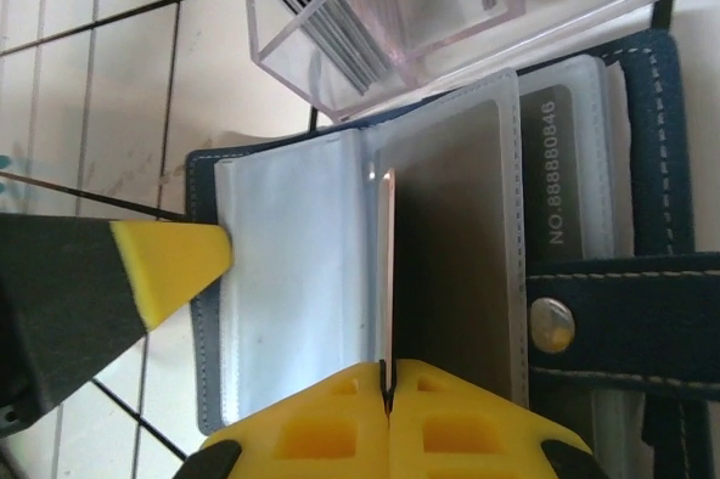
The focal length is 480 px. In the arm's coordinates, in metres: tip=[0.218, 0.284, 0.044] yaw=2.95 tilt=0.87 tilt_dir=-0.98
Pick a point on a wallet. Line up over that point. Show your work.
Wallet: at (667, 314)
Going straight down, the gripper lands at: (436, 374)
Offset right in the image: about 0.046 m
Offset up in the image: about 0.015 m
Image right, in the arm's axes = (cos(yaw), sin(yaw)) = (cos(2.95), sin(2.95)) = (-0.982, 0.190)
Image up, in the arm's axes = (-sin(yaw), cos(yaw)) = (-0.190, -0.982)
Move = offset right * image right + offset up * image up = 0.046 * (-0.982, 0.190) + 0.015 * (-0.190, -0.982) = (-0.048, -0.006) m
New position = tip + move = (0.218, 0.284) + (-0.048, -0.006) = (0.170, 0.278) m
Distance to move = sqrt((-0.048)^2 + (-0.006)^2) = 0.048 m
Lined up before moving (within 0.02 m)? 0.048 >= 0.02, so no
